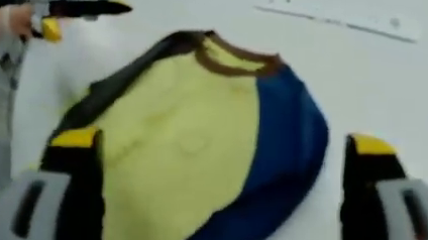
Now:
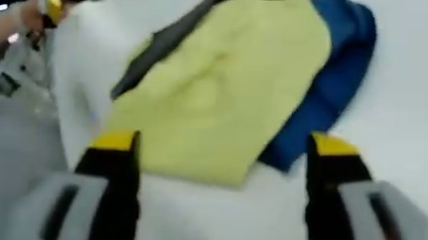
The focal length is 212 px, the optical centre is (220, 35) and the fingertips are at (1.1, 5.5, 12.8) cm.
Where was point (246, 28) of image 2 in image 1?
[178, 108]
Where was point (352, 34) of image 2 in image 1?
[291, 154]
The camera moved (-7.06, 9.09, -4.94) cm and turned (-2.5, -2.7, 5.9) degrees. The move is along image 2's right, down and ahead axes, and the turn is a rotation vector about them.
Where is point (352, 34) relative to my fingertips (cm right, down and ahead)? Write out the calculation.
Match in image 1: (291, 154)
Lens distortion: too large to triangulate
Depth by eye ≈ 18.6 cm
Right of the camera ≈ 13.5 cm
Down from the camera ≈ -0.1 cm
From the fingertips = (right, down, depth) − fingertips = (13.5, -0.1, 18.6) − (1.1, 5.5, 12.8) = (12.4, -5.6, 5.8) cm
Between the fingers? no
